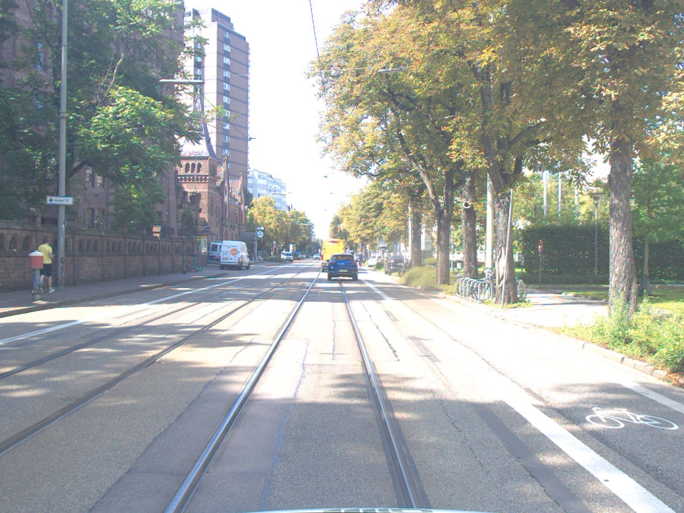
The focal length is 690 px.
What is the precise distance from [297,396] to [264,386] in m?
0.74

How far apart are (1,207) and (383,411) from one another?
22.7 m

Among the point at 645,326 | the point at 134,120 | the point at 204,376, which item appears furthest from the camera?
the point at 134,120

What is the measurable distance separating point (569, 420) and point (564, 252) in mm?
30412

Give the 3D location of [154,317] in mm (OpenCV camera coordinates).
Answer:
(-4347, 1355, 15963)

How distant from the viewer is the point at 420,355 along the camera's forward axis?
407 inches

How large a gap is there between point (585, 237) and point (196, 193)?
52.0m

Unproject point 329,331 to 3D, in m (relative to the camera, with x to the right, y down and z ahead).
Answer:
(-0.23, 1.38, 13.39)

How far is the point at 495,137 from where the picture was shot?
2264cm

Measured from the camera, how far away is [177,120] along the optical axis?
113 ft

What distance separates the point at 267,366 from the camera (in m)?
9.57

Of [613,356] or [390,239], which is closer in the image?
[613,356]

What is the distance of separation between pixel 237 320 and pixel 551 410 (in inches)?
366

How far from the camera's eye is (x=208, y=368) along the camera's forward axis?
901 cm

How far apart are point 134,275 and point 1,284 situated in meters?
14.6

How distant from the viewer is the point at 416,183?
4222cm

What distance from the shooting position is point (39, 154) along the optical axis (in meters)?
30.6

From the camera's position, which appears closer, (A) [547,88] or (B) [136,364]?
(B) [136,364]

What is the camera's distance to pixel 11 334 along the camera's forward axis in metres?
12.7

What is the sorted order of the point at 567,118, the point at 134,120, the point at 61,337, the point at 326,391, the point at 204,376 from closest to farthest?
the point at 326,391
the point at 204,376
the point at 61,337
the point at 567,118
the point at 134,120

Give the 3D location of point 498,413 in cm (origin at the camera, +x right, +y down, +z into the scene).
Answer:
(153, 146, 676)

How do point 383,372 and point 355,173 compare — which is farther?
point 355,173

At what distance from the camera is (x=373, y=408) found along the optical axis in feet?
22.9
